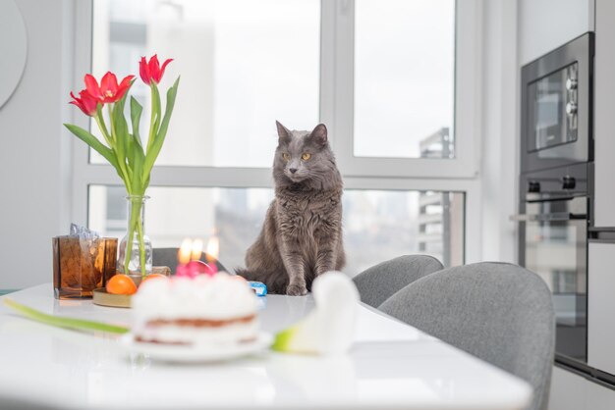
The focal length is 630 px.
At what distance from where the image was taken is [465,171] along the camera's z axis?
9.41 feet

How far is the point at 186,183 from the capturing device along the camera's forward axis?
2715 mm

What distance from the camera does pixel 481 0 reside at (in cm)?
291

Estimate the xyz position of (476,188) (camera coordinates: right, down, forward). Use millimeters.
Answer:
(773, -74, 2877)

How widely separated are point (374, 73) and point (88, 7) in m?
1.28

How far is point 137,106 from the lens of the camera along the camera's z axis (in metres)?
1.38

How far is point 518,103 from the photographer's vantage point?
2746 mm

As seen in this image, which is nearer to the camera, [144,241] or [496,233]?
[144,241]

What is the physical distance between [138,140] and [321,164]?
1.75 feet

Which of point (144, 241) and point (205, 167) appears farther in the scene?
point (205, 167)

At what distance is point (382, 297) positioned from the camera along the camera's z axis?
5.89ft

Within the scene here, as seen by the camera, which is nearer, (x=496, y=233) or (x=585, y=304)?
(x=585, y=304)

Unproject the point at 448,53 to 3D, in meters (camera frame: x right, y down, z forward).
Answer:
(0.66, -0.71, 2.95)

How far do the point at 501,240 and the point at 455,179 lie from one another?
0.35 m

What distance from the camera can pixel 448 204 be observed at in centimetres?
293

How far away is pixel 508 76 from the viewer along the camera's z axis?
276 centimetres

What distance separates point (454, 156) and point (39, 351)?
239 cm

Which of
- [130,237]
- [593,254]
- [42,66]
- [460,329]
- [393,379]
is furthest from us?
[42,66]

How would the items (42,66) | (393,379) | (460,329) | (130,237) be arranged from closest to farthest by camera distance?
(393,379) → (460,329) → (130,237) → (42,66)

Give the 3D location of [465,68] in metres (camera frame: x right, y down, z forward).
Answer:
(0.72, -0.63, 2.90)

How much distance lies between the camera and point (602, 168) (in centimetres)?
212

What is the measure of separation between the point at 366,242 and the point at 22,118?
1.54m

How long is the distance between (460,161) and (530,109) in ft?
1.27
